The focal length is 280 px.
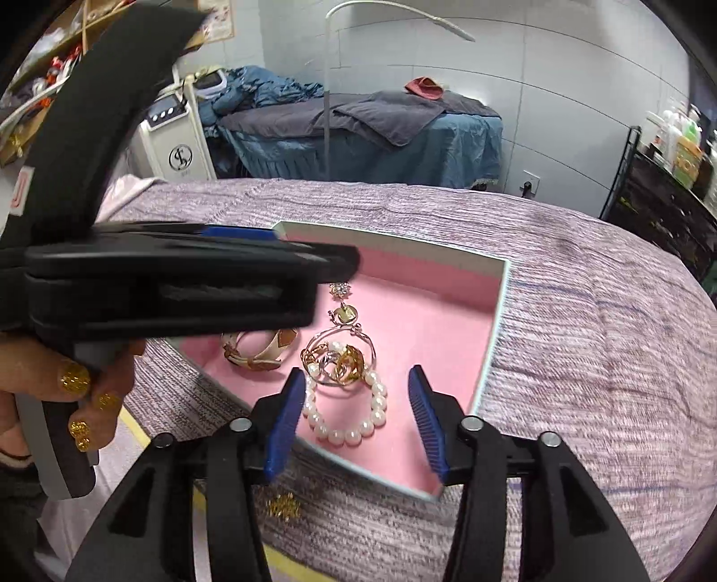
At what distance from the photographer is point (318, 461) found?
0.458 feet

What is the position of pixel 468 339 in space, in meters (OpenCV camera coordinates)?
(0.076, 0.026, 0.179)

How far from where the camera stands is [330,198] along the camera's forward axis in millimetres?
355

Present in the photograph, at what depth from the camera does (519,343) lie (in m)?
0.169

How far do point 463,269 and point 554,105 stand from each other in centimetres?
113.6

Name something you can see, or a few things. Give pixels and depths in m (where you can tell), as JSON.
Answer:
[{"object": "pearl bracelet", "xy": [345, 417]}, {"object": "pink-lined box", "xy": [500, 287]}, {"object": "watch", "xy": [258, 349]}, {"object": "small gold brooch", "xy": [341, 290]}, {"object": "round pendant", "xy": [345, 314], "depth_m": 0.211}]

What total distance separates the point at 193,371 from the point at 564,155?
4.285 ft

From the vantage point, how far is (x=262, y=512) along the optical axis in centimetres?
11.8

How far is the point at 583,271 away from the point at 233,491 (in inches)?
11.70

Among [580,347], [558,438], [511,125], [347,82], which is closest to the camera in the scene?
[558,438]

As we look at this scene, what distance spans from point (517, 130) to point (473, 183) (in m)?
0.447

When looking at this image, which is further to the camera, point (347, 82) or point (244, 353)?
point (347, 82)

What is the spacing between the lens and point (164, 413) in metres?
0.166

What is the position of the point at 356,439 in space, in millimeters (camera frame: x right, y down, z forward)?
(-1, 80, 144)

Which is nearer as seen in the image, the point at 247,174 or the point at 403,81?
the point at 403,81

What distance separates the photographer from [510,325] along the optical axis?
0.181 meters

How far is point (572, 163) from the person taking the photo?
754 mm

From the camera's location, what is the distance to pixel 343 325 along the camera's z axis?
20.5 cm
